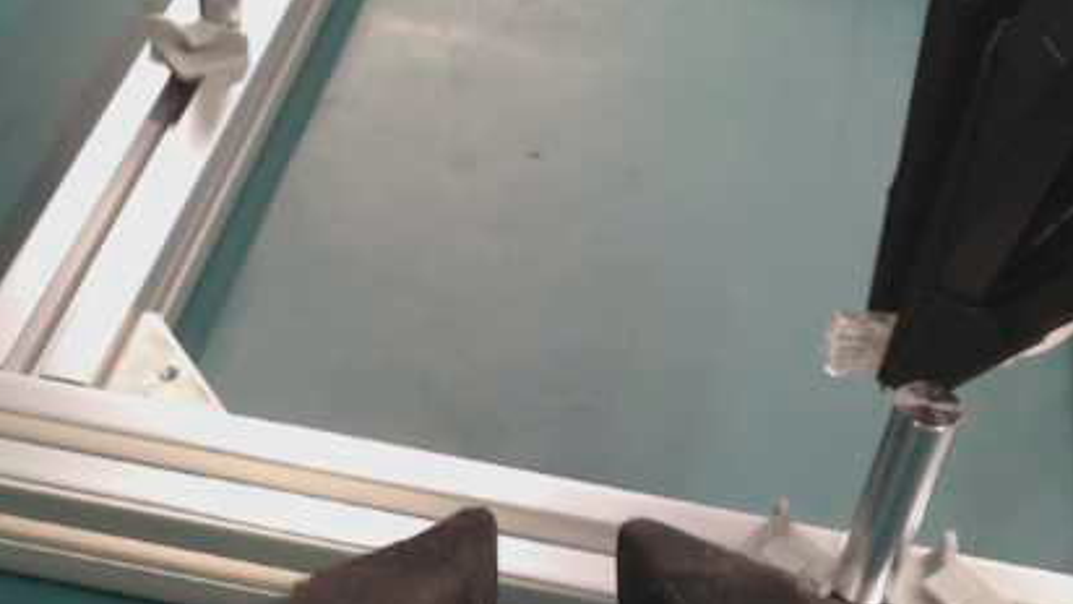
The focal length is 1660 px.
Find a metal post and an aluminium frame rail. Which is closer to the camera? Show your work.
Metal post: at (923, 417), depth ≈ 28.6 cm
Aluminium frame rail: at (61, 462), depth ≈ 33.4 cm
Compare the depths: 28.6 < 33.4
Closer to the camera: metal post
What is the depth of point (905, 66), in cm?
50.6
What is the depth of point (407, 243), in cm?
43.2
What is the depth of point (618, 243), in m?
0.439
